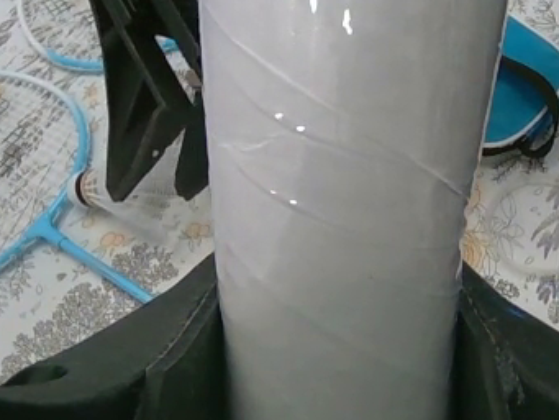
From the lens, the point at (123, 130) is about thirty-five centimetres away.
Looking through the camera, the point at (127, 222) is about forty-five centimetres away.
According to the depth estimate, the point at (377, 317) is nine centimetres from the camera.
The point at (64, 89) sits fifty-four centimetres from the camera.
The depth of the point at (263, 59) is nine centimetres.
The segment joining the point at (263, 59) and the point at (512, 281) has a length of thirty centimetres.
